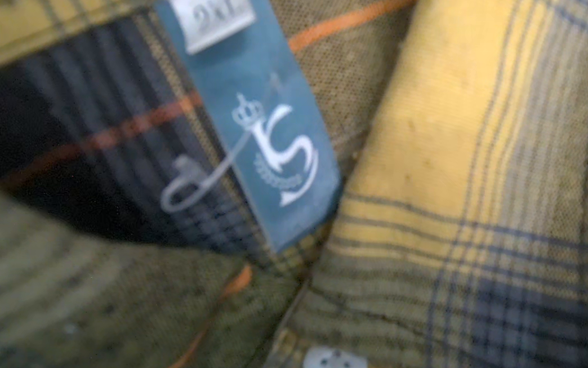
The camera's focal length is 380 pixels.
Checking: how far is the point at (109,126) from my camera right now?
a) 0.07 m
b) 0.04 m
a) 0.07 m
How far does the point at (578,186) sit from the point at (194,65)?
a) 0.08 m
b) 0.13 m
a) 0.08 m
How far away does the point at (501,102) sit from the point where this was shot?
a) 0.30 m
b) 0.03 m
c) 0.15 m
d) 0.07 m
d) 0.07 m
